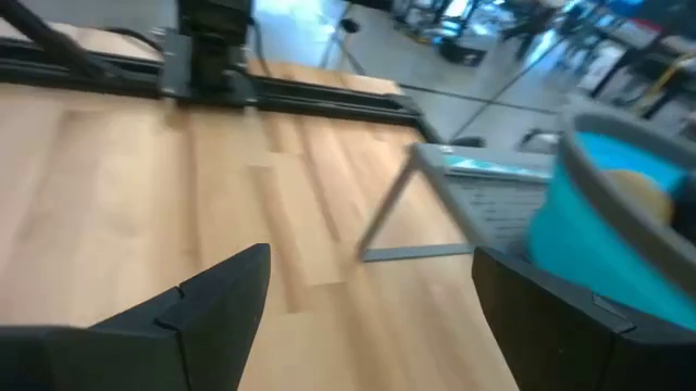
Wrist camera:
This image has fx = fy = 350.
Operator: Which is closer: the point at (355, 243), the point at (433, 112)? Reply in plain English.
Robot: The closer one is the point at (355, 243).
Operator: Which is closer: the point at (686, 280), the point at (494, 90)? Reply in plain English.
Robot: The closer one is the point at (686, 280).
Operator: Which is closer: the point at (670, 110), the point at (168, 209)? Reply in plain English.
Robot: The closer one is the point at (168, 209).
